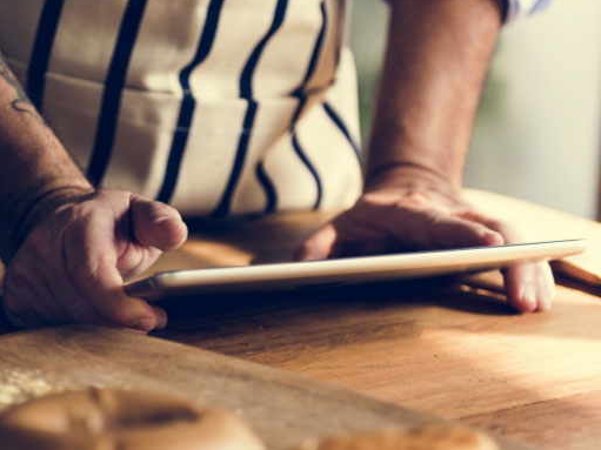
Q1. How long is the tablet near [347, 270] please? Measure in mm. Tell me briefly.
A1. At its longest, the tablet near [347, 270] measures roughly 230 mm.

